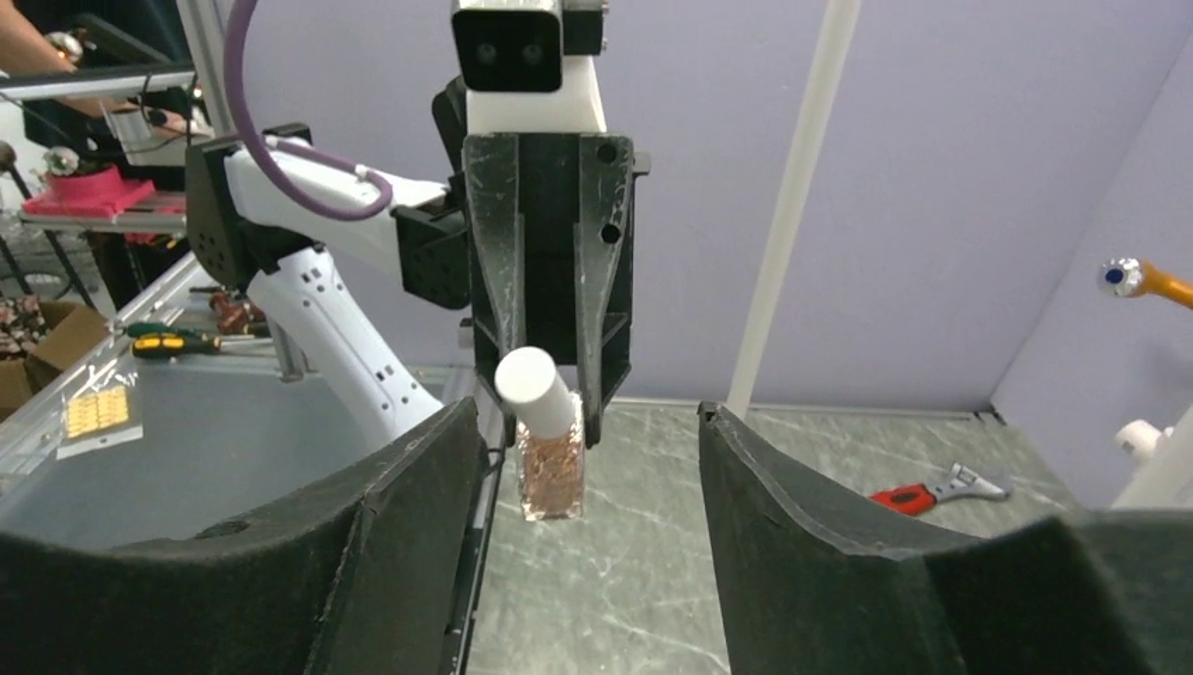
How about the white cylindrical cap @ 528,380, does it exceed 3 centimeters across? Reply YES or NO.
NO
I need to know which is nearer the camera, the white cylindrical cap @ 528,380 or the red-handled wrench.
The white cylindrical cap is in front.
